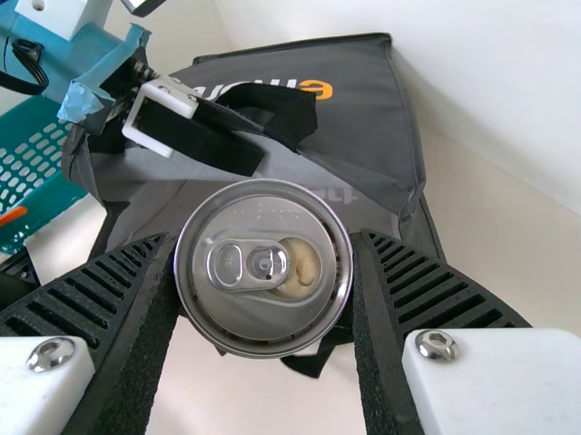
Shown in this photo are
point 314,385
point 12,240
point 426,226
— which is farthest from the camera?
point 12,240

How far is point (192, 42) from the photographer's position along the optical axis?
2.791 feet

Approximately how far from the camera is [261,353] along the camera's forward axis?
0.102 m

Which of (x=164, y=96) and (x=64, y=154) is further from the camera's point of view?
(x=64, y=154)

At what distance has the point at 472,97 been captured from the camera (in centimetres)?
44.0

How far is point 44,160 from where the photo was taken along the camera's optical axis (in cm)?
72.9

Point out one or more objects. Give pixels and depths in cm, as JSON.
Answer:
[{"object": "teal basket", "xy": [31, 168], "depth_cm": 72.3}]

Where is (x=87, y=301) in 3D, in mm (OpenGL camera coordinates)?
(-47, -19, -81)

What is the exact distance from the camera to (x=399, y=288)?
0.089m

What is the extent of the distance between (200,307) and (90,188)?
0.619 feet

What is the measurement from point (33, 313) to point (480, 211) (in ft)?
1.592

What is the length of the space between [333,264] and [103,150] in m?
0.224

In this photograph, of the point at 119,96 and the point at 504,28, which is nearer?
the point at 119,96

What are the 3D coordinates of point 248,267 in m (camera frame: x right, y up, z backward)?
(-0.013, -0.015, -0.105)

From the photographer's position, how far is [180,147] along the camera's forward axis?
9.25 inches

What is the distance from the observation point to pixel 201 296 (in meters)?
0.106

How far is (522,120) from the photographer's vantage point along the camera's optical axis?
40.6 centimetres

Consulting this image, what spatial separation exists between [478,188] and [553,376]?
47.0 centimetres
